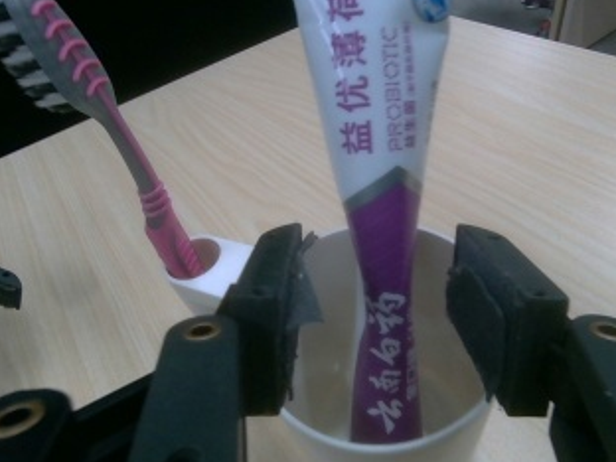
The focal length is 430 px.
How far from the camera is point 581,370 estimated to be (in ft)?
0.20

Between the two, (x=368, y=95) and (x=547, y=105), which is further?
(x=547, y=105)

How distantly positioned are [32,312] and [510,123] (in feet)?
1.21

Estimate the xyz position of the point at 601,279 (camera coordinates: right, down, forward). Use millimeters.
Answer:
(160, 26, 222)

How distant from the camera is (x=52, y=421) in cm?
5.7

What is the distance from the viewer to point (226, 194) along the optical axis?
336 mm

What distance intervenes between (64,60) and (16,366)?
230 millimetres

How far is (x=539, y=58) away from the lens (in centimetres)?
39.1

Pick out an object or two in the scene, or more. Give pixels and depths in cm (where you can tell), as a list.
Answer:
- pink toothbrush (119, 141): 11.8 cm
- white cup (387, 453)
- small side holder (212, 261): 15.5 cm

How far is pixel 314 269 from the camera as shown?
151 mm

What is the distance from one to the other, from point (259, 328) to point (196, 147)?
1.123ft

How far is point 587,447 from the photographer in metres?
0.06

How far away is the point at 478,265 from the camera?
85 millimetres

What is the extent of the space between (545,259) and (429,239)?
0.14m

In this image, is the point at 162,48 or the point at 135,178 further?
the point at 162,48

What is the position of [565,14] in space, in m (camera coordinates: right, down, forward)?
(0.968, -0.813, 1.530)

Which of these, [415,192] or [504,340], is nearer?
[504,340]

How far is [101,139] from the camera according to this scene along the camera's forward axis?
1.415 feet
